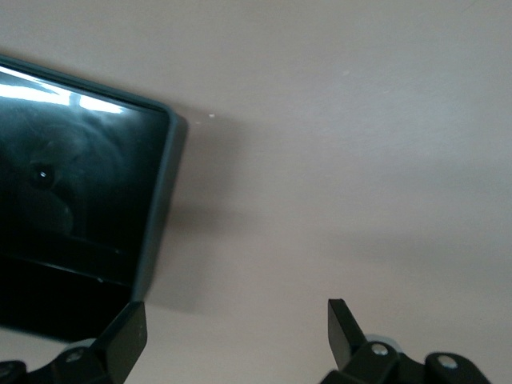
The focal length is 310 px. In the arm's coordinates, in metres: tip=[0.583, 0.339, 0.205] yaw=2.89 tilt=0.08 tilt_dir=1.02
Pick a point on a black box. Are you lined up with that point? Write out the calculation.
Black box: pixel (91, 151)
Going straight down, the gripper lands at: (251, 210)
Gap right in the picture ≈ -0.179 m
Gap up in the picture ≈ 0.072 m
Picture right, in the arm's axes = (cos(yaw), sin(yaw)) = (cos(2.89), sin(2.89)) = (-0.969, 0.249)
Picture up, in the arm's axes = (-sin(yaw), cos(yaw)) = (-0.249, -0.969)
Move = gap right × picture right + gap up × picture up = -0.179 × (-0.969, 0.249) + 0.072 × (-0.249, -0.969) = (0.156, -0.114) m
New position = tip + move = (0.583, 0.339) + (0.156, -0.114) = (0.739, 0.225) m
Distance to move = √(0.156² + (-0.114)²) = 0.193 m
Lined up (within 0.02 m)? 0.193 ≥ 0.02, so no
